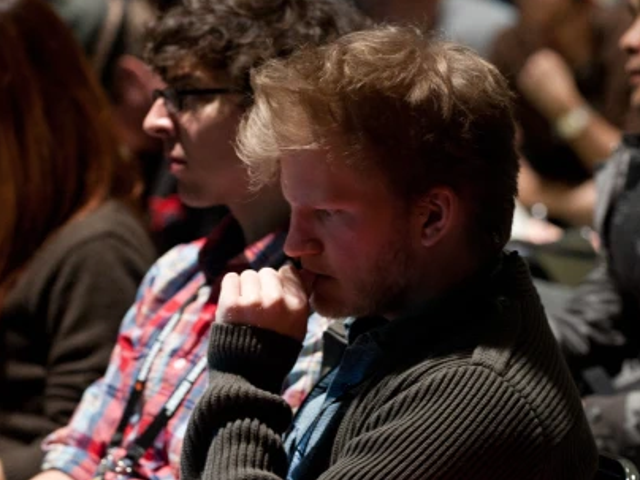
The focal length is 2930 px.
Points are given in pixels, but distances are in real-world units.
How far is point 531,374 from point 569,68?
276 inches

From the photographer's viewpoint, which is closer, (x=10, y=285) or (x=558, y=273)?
(x=10, y=285)

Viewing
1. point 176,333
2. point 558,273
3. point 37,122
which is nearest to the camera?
point 176,333

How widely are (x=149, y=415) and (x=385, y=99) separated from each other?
1.30 meters

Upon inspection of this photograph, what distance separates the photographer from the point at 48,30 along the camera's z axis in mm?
5829

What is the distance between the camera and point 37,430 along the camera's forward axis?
5563 millimetres

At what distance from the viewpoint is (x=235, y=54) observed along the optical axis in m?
4.65

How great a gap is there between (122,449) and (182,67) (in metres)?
0.63

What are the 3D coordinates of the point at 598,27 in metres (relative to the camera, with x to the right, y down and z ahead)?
(1.00, -0.77, 10.54)

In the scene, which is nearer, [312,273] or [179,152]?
[312,273]

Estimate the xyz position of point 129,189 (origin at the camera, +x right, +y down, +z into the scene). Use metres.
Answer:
(-0.38, -0.10, 5.89)

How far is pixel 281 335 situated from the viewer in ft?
12.2

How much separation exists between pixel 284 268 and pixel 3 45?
2.03 metres

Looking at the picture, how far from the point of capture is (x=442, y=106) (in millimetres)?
3500

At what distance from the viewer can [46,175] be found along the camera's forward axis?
568cm

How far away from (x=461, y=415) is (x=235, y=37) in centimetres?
148

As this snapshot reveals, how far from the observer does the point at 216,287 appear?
4.75 m

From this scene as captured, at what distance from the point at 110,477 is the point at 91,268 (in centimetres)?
83

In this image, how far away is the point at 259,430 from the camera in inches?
141

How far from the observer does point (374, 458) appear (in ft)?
11.0

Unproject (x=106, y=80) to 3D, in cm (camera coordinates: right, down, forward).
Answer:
(-67, -50, 925)

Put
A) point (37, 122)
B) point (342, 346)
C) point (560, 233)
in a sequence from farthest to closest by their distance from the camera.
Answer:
point (560, 233), point (37, 122), point (342, 346)

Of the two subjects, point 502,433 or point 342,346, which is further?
point 342,346
